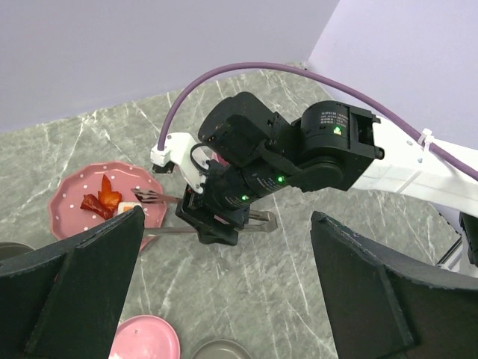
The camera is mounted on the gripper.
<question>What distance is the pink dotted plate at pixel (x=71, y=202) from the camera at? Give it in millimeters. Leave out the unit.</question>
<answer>522</answer>
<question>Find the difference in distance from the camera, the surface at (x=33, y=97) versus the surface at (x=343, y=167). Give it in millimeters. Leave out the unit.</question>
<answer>274</answer>
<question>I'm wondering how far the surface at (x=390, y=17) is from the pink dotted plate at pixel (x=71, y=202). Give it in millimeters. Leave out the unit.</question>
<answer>865</answer>
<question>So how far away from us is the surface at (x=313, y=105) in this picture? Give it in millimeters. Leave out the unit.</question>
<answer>307</answer>
